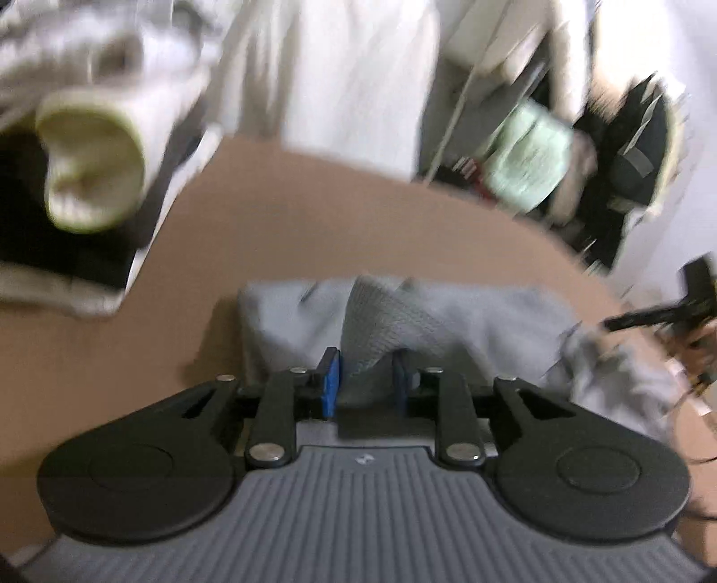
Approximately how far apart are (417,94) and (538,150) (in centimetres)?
57.2

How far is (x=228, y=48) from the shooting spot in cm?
82.1

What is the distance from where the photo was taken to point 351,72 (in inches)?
33.24

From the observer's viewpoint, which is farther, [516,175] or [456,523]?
[516,175]

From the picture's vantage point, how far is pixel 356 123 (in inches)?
36.43

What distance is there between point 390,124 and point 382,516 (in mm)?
1072

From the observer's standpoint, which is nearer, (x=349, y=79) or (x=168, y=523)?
(x=168, y=523)

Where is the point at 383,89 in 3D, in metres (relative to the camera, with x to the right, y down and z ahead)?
(0.071, -0.633, 0.890)

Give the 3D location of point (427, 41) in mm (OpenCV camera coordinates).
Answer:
(217, -829, 846)

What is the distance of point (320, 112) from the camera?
0.883 metres

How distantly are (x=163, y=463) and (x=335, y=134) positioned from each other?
1013 mm

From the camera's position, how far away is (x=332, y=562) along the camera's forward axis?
38mm

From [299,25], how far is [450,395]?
1.118 metres

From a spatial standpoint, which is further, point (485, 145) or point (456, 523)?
point (485, 145)

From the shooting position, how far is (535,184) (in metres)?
1.195

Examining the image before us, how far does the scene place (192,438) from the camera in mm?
63

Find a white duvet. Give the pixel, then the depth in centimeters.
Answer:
[350, 67], 83.5 centimeters

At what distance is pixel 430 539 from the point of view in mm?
42
